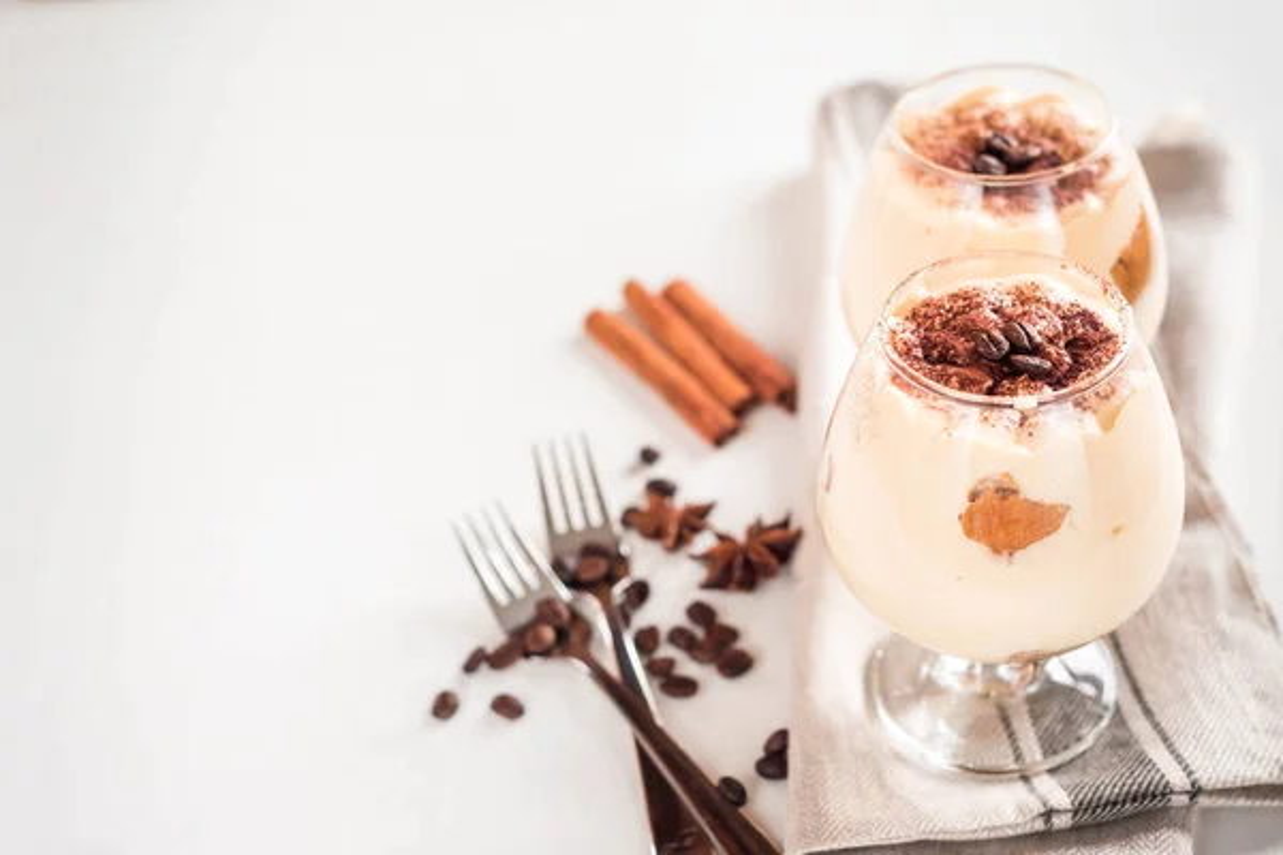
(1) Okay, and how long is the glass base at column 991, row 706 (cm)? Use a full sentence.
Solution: Along its longest axis, the glass base at column 991, row 706 measures 6.2 cm.
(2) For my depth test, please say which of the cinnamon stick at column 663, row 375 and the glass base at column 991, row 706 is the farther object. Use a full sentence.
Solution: Of the cinnamon stick at column 663, row 375 and the glass base at column 991, row 706, the camera is farther from the cinnamon stick.
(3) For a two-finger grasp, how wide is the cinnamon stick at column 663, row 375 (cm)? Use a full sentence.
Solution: The real-world width of the cinnamon stick at column 663, row 375 is close to 1.0 cm.
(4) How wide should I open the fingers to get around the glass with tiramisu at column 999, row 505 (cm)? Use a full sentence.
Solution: The real-world width of the glass with tiramisu at column 999, row 505 is close to 8.4 cm.
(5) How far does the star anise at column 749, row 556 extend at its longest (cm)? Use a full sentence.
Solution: The real-world length of the star anise at column 749, row 556 comes to approximately 3.1 cm.
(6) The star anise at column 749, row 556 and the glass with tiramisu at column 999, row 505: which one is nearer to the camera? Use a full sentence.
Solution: In the comparison between the star anise at column 749, row 556 and the glass with tiramisu at column 999, row 505, the closer to the camera is the glass with tiramisu.
